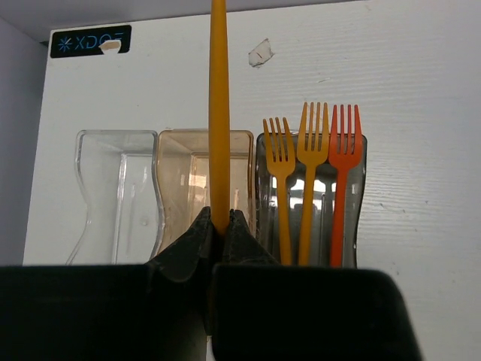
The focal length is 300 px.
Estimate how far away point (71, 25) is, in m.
0.355
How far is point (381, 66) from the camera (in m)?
0.276
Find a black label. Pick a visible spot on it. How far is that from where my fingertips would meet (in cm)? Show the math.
Where the fingertips would meet: pixel (224, 216), depth: about 14.9 cm
Black label: pixel (72, 43), depth: about 35.8 cm
Forward = object depth - fingertip depth = 35.8 - 14.9 = 20.9 cm
Right of the fingertips: about -19.4 cm
Down from the fingertips: about -18.8 cm
Straight-line distance = sqrt(forward^2 + right^2 + down^2) = sqrt(20.9^2 + (-19.4)^2 + (-18.8)^2) = 34.2 cm
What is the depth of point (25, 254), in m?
0.340
